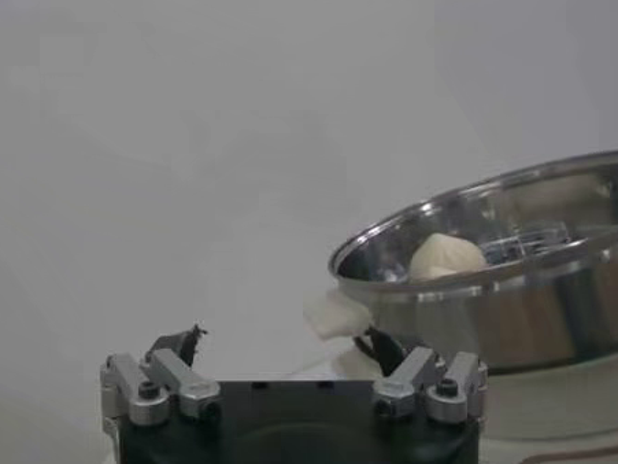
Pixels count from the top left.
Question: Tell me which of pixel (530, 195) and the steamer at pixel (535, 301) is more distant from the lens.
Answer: pixel (530, 195)

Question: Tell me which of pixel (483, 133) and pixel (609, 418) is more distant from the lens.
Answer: pixel (483, 133)

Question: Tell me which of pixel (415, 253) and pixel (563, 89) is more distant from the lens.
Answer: pixel (563, 89)

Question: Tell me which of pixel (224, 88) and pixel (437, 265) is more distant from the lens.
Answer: pixel (224, 88)

